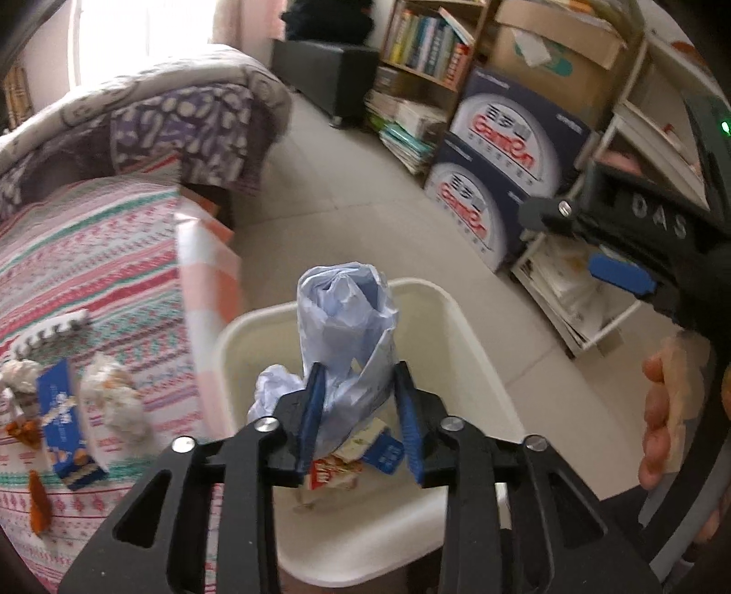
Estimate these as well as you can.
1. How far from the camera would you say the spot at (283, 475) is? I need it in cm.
~6.3 centimetres
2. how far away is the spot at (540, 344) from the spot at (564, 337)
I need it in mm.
~77 millimetres
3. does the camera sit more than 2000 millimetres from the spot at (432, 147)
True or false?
False
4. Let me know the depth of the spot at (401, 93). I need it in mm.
~860 millimetres
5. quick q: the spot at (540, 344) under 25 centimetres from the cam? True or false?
False
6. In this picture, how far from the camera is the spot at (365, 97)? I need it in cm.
~96.3 centimetres
